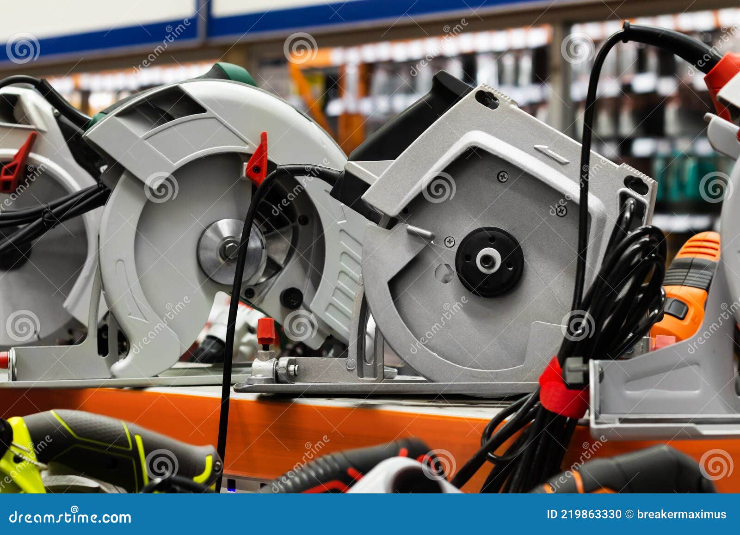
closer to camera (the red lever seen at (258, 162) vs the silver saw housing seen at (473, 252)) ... The silver saw housing
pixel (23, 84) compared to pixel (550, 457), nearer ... Pixel (550, 457)
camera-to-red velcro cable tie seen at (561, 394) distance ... 840mm
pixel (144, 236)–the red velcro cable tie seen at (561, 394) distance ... 551mm
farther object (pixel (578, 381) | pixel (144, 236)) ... Pixel (144, 236)
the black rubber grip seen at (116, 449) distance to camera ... 810mm
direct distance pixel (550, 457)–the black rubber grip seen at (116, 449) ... 327mm
